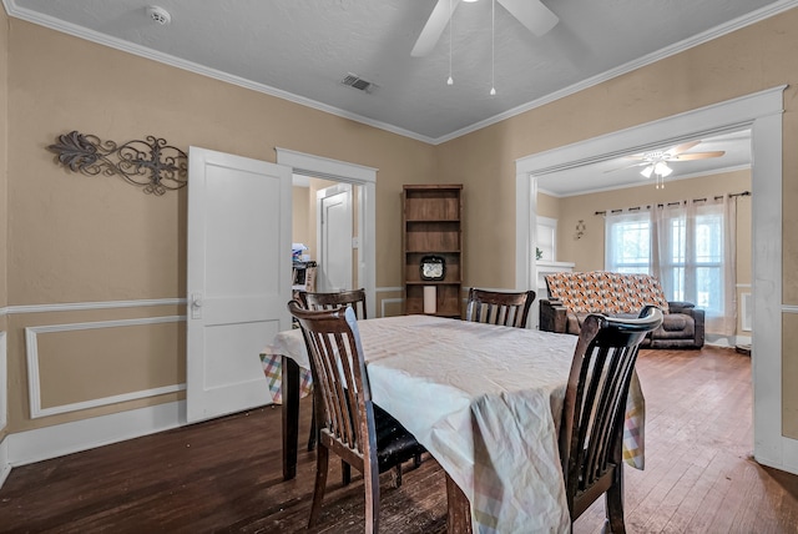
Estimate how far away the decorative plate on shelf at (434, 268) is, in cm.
390.2
